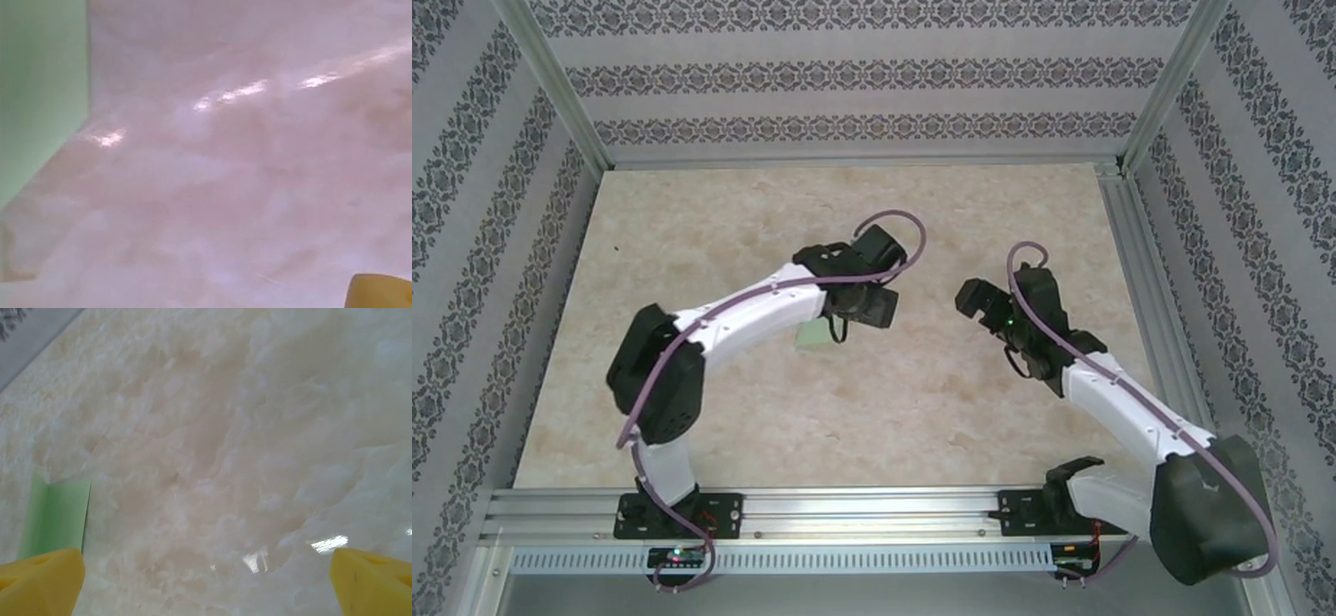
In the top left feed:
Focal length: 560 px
In this image, the depth of the surface at (256, 110) is roughly 0.199 meters.
The estimated distance from the surface at (131, 168) to the surface at (221, 206) is 0.034 meters.
The camera is separated from the surface at (115, 243) by 0.199 meters.
